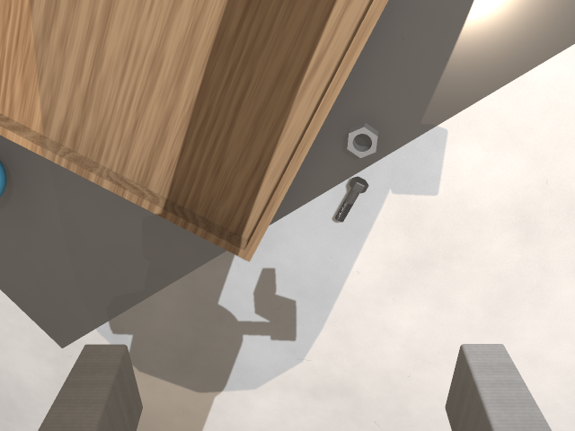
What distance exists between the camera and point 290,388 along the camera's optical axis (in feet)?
1.305

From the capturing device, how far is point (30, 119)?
1.069 feet

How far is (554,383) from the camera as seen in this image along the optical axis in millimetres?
345

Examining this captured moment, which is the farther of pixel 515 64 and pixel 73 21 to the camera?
pixel 73 21

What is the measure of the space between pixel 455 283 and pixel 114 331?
0.867 feet

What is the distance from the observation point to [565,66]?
0.253m

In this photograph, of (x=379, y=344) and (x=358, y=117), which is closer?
(x=358, y=117)

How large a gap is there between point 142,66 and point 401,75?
5.78 inches

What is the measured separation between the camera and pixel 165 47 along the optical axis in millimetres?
286

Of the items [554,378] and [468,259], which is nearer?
[468,259]

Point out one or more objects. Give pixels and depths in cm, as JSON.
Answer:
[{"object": "bolt", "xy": [351, 197], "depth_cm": 30.1}, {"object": "nut", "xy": [358, 148], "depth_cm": 28.9}]

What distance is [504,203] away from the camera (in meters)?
0.292

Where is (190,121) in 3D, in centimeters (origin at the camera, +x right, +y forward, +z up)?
(-5.8, 30.4, 5.6)

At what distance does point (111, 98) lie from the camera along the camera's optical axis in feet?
1.008

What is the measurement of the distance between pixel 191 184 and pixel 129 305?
0.413 ft

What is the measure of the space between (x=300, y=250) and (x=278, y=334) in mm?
76

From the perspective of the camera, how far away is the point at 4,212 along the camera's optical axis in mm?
371

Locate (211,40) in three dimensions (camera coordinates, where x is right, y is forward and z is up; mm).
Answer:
(-42, 279, 96)
